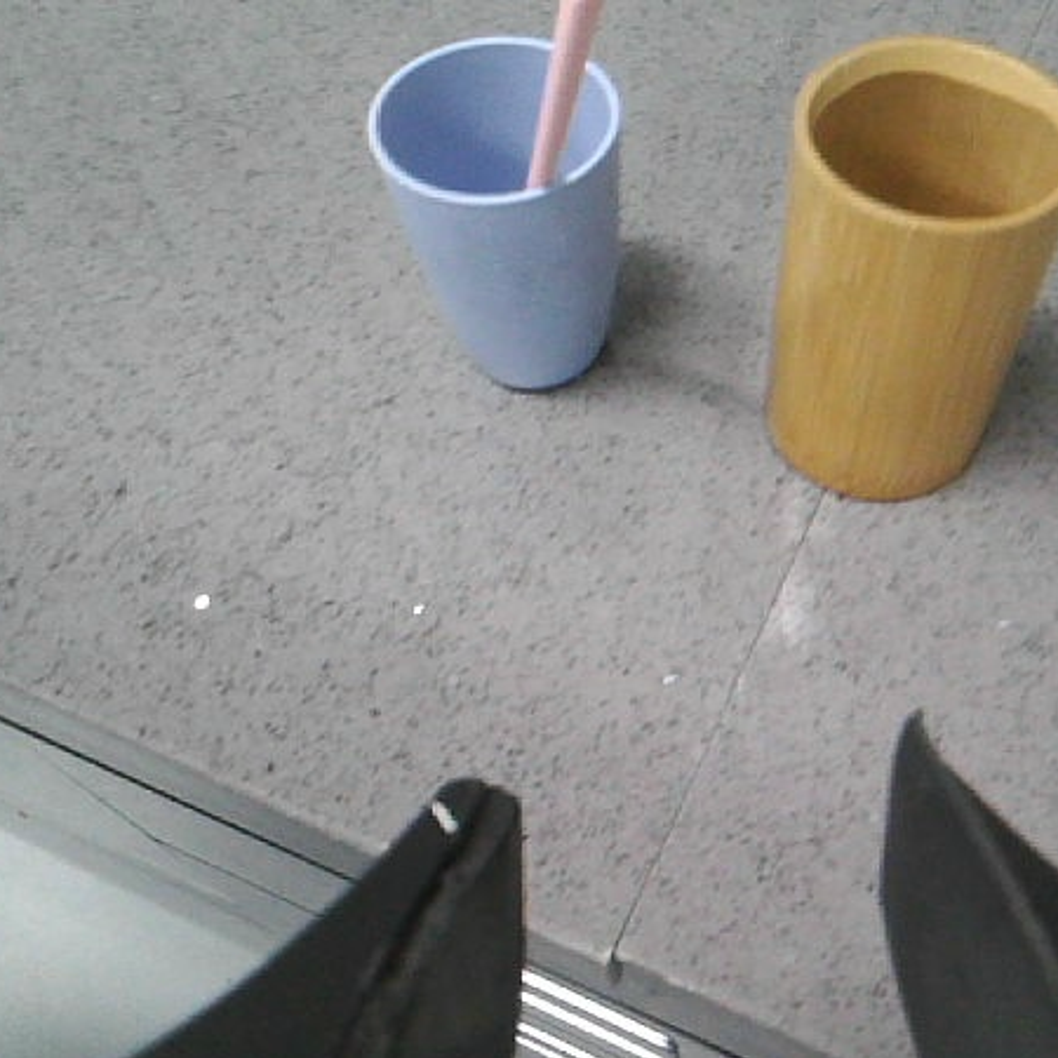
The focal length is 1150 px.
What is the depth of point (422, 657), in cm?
38.3
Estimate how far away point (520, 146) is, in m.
0.412
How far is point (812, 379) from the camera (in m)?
0.373
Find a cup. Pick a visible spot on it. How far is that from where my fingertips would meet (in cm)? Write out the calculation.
Where the fingertips would meet: at (704, 854), depth ≈ 11.7 cm
Cup: at (518, 259), depth ≈ 36.3 cm
Forward = object depth − fingertip depth = 36.3 − 11.7 = 24.6 cm
Right of the fingertips ≈ -5.2 cm
Down from the fingertips ≈ -11.9 cm
Total distance = √(forward² + right² + down²) = √(24.6² + (-5.2)² + (-11.9)²) = 27.8 cm
